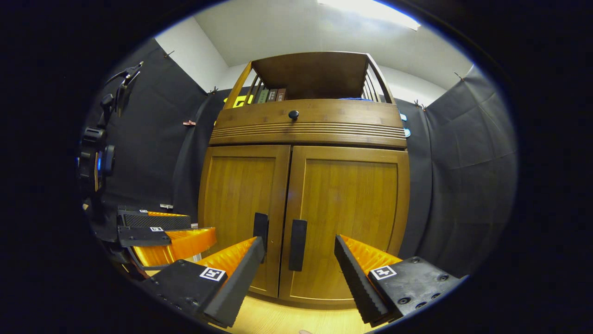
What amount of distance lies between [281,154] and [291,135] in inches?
2.32

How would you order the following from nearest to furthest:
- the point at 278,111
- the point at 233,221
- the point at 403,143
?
the point at 403,143 → the point at 233,221 → the point at 278,111

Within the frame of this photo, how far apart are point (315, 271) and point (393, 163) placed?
12.99 inches

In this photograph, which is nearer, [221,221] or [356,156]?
[356,156]

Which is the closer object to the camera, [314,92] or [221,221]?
[221,221]

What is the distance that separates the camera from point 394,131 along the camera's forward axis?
0.959 feet

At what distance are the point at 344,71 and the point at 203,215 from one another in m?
0.881

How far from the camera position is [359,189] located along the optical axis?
28.9 centimetres

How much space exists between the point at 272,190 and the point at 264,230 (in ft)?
0.336

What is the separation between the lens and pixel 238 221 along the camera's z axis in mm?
334

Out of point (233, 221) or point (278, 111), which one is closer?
point (233, 221)

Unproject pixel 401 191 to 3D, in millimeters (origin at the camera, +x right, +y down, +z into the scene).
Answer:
(223, 50, 258)

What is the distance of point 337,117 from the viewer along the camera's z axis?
0.334m

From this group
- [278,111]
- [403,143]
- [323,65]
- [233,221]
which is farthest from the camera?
[323,65]

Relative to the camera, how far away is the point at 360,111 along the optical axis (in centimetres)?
32.5

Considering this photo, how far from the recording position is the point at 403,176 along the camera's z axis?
26.4 cm

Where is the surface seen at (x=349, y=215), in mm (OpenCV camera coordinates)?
(109, 106, 284)

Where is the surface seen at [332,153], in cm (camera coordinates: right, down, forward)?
(7.7, -4.2, 31.5)

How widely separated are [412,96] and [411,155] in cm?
74.9

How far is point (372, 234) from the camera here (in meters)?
0.262

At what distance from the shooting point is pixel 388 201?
0.266 metres

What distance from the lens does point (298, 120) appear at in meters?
0.355

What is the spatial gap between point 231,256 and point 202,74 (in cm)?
195.1
